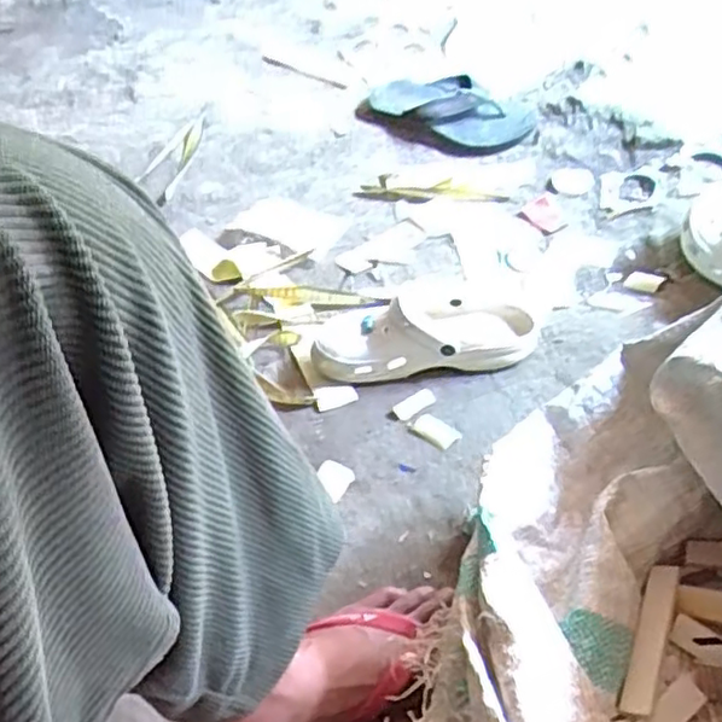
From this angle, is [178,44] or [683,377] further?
[178,44]

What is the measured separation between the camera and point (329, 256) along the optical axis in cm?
98.3

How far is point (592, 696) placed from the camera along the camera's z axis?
413mm

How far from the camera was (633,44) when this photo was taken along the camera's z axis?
113.3 cm

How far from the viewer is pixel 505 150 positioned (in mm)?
1059

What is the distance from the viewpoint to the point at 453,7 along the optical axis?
4.207 feet

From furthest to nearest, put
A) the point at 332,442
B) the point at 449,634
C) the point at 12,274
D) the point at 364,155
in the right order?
the point at 364,155 > the point at 332,442 > the point at 449,634 > the point at 12,274

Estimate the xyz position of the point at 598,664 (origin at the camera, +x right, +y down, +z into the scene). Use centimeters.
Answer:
(13.9, 17.7, 44.3)

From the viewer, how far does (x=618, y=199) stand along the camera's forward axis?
979 mm

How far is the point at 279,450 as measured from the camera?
15.34 inches

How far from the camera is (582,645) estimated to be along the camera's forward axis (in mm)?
446

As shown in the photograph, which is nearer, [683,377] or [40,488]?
[40,488]

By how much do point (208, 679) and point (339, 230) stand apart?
2.288 feet

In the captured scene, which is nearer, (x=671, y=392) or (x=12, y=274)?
(x=12, y=274)

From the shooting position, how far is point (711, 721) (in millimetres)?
452

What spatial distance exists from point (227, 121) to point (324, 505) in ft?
2.91

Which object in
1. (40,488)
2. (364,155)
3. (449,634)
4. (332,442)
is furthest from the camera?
(364,155)

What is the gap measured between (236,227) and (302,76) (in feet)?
1.26

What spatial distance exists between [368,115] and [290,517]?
879 millimetres

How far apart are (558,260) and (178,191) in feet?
1.82

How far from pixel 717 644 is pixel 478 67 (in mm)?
1033

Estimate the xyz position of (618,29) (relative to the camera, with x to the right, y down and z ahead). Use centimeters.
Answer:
(39.4, -50.7, 116.0)

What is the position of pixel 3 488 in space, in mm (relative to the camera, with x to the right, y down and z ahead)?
(-97, 34, 205)
